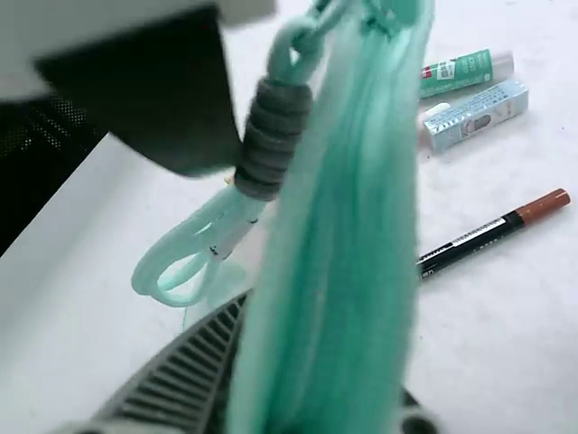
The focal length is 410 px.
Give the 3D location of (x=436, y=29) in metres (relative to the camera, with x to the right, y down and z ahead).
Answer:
(0.113, -0.143, 0.312)

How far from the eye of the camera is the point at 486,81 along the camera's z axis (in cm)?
26.5

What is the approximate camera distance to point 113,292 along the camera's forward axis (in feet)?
1.02

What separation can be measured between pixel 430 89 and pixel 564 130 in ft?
0.28

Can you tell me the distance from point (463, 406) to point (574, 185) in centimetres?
12.4

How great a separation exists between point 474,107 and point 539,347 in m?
0.14

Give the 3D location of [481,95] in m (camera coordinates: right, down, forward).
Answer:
(0.116, -0.073, 0.246)

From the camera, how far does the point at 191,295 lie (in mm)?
273

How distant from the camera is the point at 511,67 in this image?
25.9cm

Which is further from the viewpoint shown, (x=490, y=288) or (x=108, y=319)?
(x=108, y=319)

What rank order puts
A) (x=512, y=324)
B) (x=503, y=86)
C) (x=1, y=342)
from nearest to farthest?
(x=512, y=324) < (x=503, y=86) < (x=1, y=342)

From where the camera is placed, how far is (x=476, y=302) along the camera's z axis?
20.1cm

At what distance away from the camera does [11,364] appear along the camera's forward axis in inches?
12.42

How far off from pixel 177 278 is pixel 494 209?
0.20 meters

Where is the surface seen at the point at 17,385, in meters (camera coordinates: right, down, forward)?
(-0.201, 0.124, 0.302)

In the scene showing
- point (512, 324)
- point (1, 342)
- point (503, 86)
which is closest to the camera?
point (512, 324)

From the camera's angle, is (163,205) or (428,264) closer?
(428,264)

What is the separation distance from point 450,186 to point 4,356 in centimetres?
35.6

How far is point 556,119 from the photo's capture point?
232 mm

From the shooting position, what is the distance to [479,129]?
24.6cm

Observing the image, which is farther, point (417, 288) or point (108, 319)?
point (108, 319)

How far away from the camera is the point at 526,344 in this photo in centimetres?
18.3

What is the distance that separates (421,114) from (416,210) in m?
0.08
